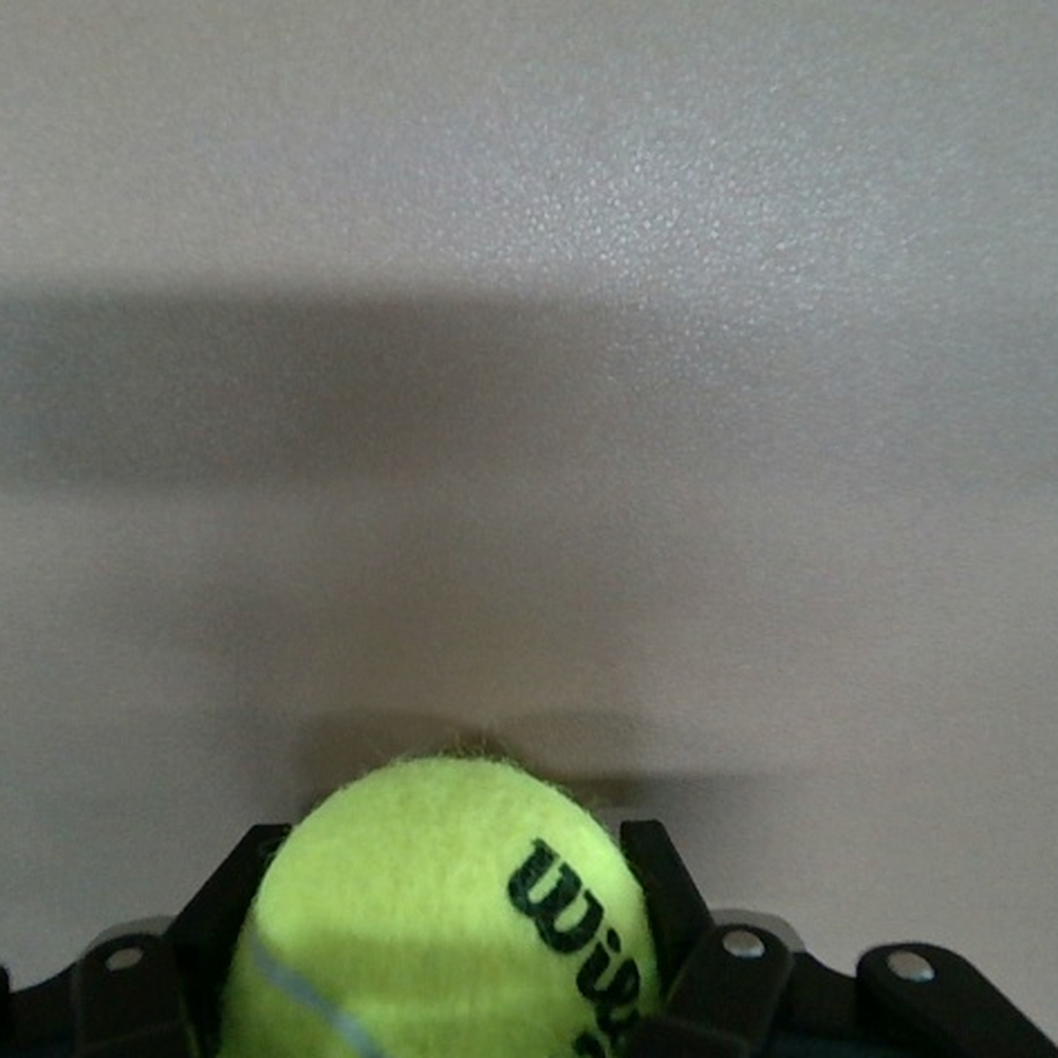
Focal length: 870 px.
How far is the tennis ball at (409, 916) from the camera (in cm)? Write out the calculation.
Real size ≈ 5.4 cm
Edge pixels: (249, 916), (646, 916)
Apparent size = 646 − 249 = 397 px
Depth = focal length × real size ÷ apparent size = 870 × 5.4 ÷ 397 = 11.8 cm
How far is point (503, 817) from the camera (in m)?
0.119
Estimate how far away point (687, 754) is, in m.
0.148
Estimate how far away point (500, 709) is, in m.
0.146
